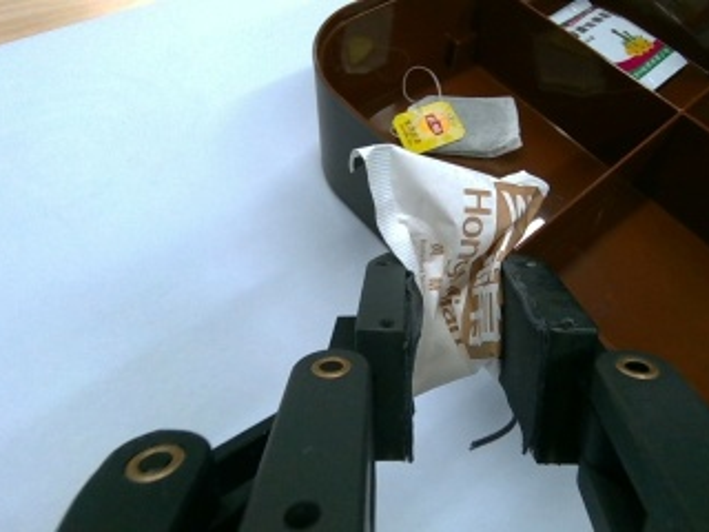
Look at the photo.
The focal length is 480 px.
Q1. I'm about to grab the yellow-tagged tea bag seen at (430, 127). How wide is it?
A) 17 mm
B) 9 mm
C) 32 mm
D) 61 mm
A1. C

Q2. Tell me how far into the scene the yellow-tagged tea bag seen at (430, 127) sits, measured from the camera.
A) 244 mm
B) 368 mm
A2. A

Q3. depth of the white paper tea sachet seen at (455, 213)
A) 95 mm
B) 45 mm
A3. A

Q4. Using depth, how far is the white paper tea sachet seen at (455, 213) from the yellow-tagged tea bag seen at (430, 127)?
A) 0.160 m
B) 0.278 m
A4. A

